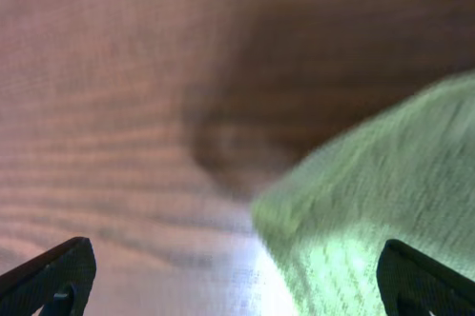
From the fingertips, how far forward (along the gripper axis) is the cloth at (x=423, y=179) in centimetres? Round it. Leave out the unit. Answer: 2
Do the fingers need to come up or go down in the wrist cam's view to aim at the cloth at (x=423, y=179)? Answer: up
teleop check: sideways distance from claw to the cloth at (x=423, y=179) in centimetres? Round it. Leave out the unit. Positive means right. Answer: 7
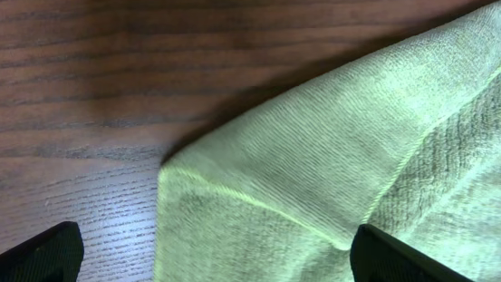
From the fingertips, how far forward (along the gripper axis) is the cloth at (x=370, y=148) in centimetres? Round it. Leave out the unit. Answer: 9
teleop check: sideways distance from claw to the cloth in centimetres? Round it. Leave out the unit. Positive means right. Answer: 10
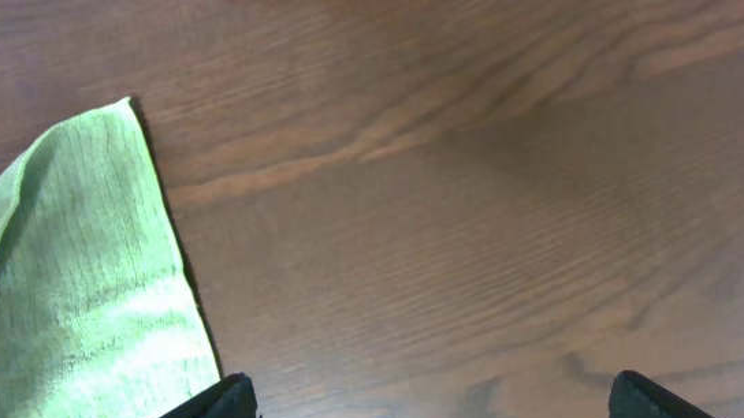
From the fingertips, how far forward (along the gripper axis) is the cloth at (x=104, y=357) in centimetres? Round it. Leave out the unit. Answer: 18
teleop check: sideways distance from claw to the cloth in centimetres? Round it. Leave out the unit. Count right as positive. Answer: -23
